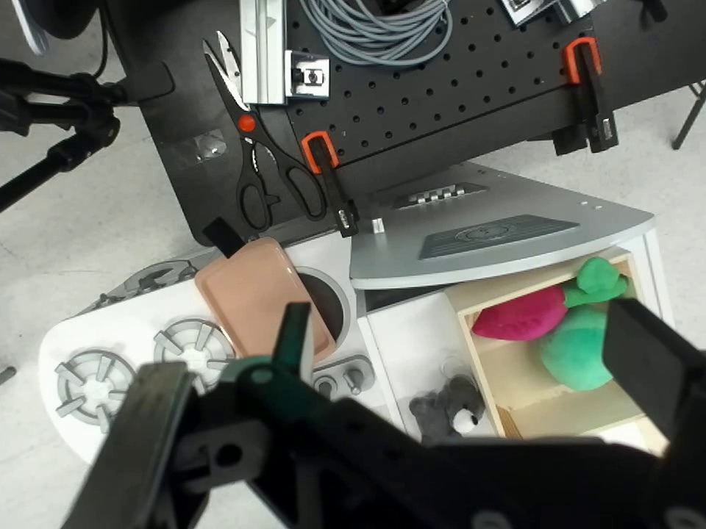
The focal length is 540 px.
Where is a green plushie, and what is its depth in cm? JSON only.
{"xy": [572, 344], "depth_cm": 41.3}
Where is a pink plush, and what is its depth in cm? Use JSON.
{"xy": [520, 320], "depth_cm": 40.9}
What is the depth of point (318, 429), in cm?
8.9
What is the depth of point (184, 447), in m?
0.100
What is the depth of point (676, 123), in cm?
122.6
